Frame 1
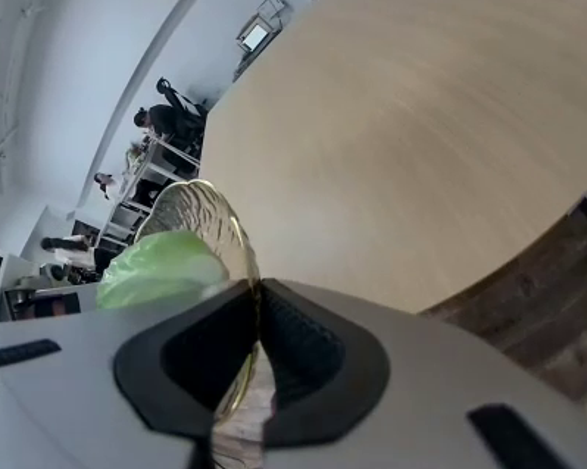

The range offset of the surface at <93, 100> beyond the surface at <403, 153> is 171 centimetres.
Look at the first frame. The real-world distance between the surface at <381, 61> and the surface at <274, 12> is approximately 263 centimetres.
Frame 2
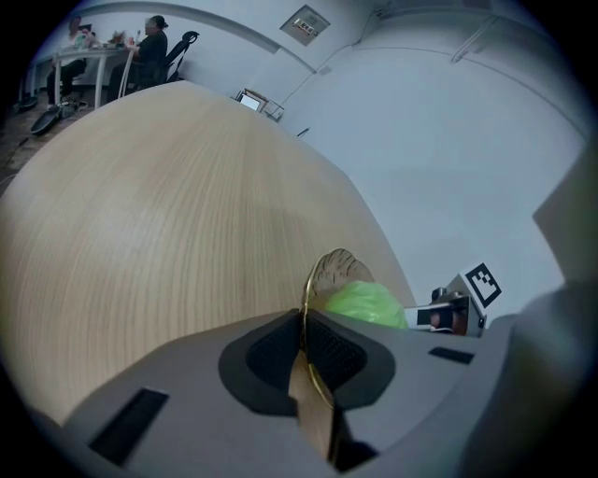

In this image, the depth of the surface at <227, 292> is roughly 13 centimetres.
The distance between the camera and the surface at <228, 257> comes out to 15 centimetres.
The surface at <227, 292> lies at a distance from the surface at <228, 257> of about 4 centimetres.
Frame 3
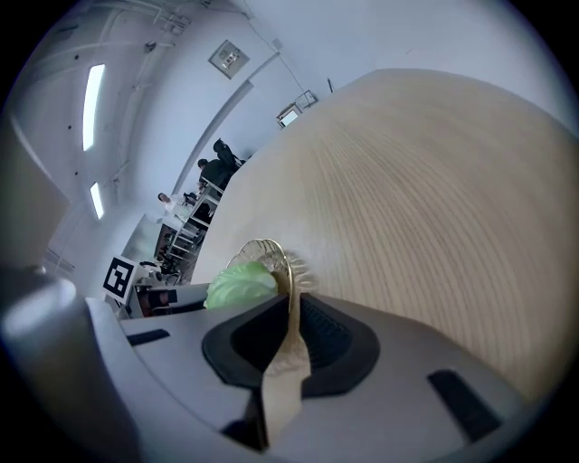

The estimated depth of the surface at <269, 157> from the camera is 53 centimetres.
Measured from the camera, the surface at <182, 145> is 215 centimetres away.
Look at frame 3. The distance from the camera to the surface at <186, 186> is 302 centimetres.
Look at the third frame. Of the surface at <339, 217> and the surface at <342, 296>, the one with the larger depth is the surface at <339, 217>.
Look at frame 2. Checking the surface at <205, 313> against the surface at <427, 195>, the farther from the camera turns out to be the surface at <427, 195>.
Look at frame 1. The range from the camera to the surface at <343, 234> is 28 centimetres.
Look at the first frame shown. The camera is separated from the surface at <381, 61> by 30 centimetres.
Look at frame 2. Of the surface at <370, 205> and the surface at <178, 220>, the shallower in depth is the surface at <178, 220>.
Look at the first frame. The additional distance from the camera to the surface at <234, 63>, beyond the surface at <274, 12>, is 51 centimetres.
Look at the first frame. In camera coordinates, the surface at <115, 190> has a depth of 264 centimetres.
